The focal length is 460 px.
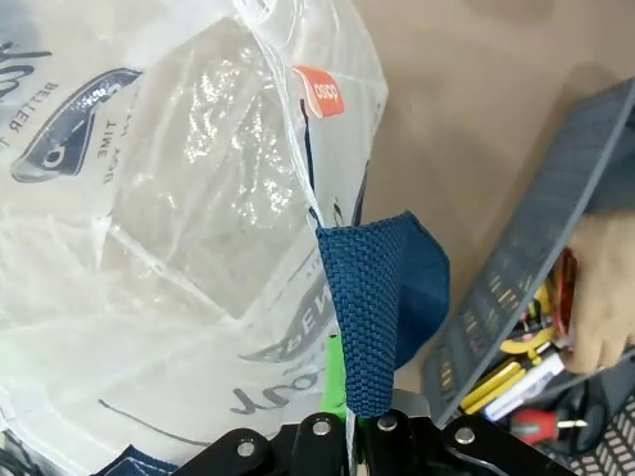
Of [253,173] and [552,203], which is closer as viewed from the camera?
[552,203]

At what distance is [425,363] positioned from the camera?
14.67 inches

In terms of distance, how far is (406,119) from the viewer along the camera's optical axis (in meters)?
0.348

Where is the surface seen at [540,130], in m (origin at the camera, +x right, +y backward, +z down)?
(0.178, -0.334, -0.087)

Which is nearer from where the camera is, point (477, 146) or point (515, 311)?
point (515, 311)

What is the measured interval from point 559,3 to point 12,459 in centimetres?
100.6

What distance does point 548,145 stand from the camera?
335 millimetres

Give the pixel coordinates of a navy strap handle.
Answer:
(368, 314)

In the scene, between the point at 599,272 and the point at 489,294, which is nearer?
the point at 599,272

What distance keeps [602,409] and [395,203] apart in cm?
28.4

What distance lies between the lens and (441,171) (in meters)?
0.351

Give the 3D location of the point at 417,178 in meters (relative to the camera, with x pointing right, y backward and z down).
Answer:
(0.078, -0.355, -0.046)

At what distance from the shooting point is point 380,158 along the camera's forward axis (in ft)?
1.170

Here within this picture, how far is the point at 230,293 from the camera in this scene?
37.7 centimetres

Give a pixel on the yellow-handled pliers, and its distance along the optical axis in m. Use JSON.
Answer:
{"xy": [513, 371], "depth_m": 0.335}

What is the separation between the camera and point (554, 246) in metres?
0.227

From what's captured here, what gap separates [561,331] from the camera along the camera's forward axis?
0.318 meters

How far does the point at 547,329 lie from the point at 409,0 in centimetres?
27.9

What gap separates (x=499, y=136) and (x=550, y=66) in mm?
76
